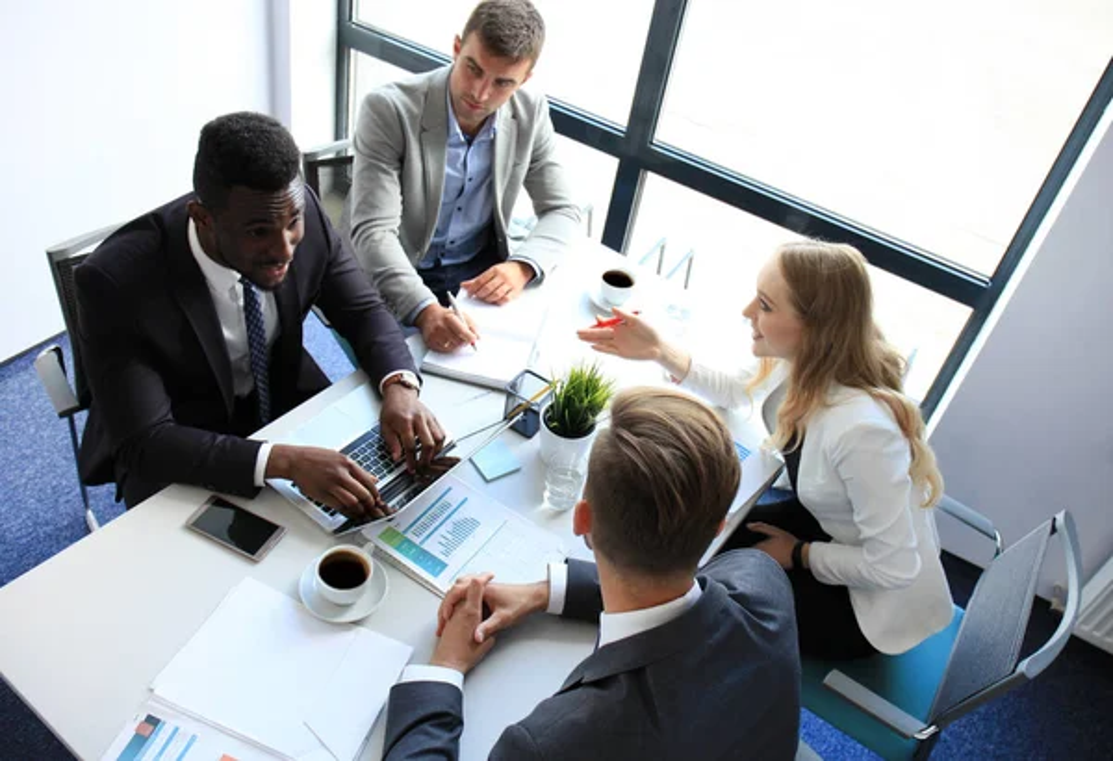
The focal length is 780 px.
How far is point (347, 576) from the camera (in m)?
1.228
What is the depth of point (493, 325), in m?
1.815
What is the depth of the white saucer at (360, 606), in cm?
119.7
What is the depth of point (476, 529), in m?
1.359
